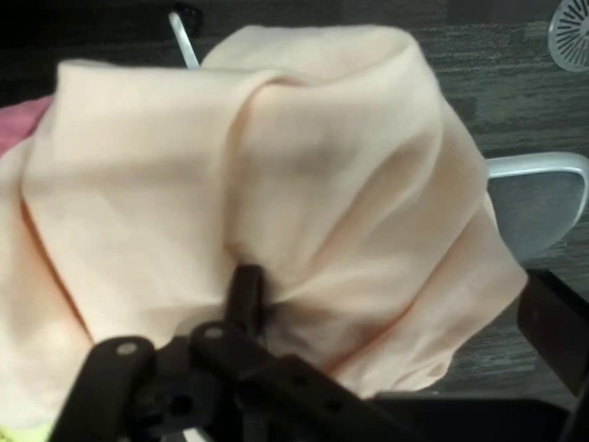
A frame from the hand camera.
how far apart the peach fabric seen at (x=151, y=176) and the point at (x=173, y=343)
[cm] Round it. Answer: 5
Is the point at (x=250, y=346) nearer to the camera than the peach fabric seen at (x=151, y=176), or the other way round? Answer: point at (x=250, y=346)
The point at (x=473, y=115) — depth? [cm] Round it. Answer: 134
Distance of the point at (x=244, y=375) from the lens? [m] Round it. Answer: 0.09
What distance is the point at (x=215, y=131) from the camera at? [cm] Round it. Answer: 15
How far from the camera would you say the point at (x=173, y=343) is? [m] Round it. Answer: 0.12
